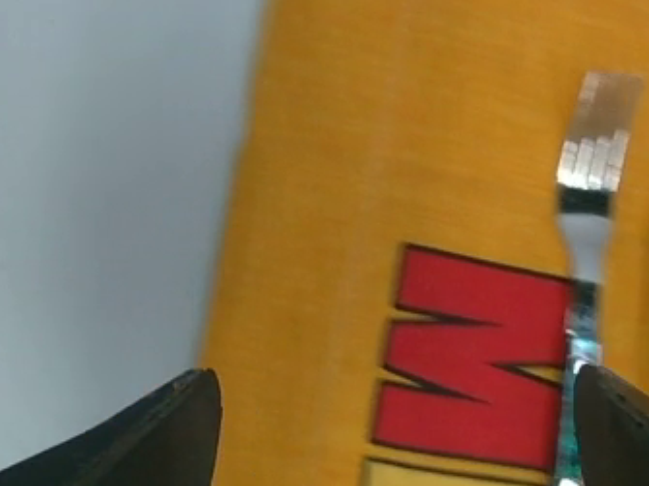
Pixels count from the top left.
Looking through the camera, the surface at x=181, y=473 is about 12.5 cm away.
The surface at x=372, y=370 appears at a camera distance of 27.8 cm.
The distance of the surface at x=353, y=258 from the fork at x=582, y=291 is about 9.1 cm.
In this image, the depth of the surface at x=4, y=111 is roughly 27.2 cm.
The distance from the camera to the surface at x=173, y=335 is 27.2 cm.
The distance between the lens and the fork at x=582, y=291 is 28.8 cm.
